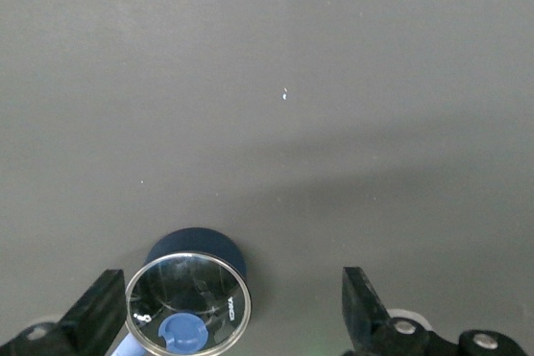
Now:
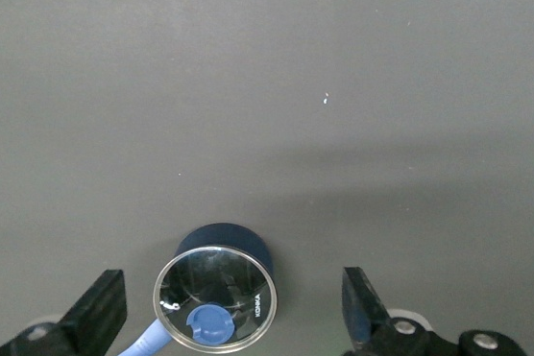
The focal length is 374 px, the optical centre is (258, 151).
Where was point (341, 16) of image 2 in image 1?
[294, 10]
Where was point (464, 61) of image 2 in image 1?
[418, 48]
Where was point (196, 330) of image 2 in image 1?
[169, 341]
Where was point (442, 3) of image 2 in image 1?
out of view
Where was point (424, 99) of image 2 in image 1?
[383, 88]
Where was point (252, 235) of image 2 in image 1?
[221, 238]
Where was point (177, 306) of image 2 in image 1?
[148, 318]
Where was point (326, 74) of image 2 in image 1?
[283, 69]
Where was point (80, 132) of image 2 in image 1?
[32, 146]
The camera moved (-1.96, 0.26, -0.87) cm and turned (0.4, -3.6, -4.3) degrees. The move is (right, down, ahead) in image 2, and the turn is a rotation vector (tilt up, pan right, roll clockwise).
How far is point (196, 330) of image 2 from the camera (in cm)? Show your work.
In image 1: (169, 341)
Lens distortion: small
With the camera's turn undone = (169, 341) rotated by (-0.4, 3.6, 4.3) degrees = (179, 335)
Disparity in x = 179 - 196 = -17 px
Pixels from centre = 179 - 258 = -79 px
Depth = (focal length * move right - pixels from centre * move ahead) / disparity = (374 * (-1.96) - (-79) * (-0.87)) / (-17) = (-733.04 - 68.73) / (-17) = -801.77 / (-17) = 47.2 cm
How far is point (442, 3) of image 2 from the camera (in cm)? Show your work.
In image 1: out of view, so can't triangulate
Depth by eye ≈ 49.2 cm
